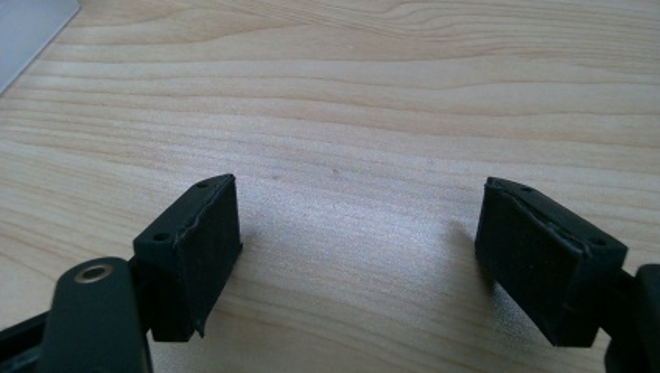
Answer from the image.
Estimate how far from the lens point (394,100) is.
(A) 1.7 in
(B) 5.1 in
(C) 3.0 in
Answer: B
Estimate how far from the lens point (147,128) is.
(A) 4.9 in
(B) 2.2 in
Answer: A
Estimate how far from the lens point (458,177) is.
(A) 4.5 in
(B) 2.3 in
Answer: A
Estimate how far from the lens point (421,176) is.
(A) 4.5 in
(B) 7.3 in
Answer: A
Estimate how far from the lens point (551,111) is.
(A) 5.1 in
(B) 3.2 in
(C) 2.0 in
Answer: A
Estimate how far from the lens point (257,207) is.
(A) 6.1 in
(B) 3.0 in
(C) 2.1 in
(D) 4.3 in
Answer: D
